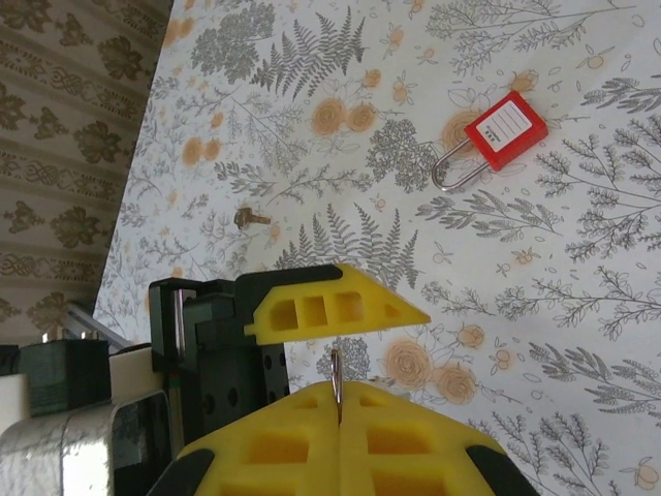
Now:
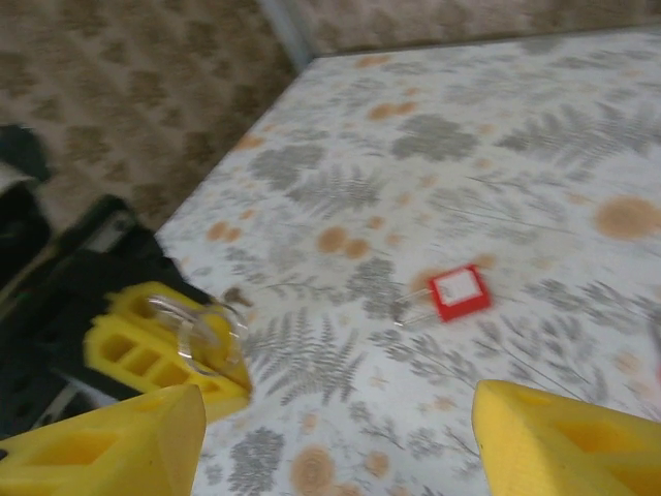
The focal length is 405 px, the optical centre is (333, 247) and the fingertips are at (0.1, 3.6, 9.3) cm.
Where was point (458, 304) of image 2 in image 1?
[509, 145]
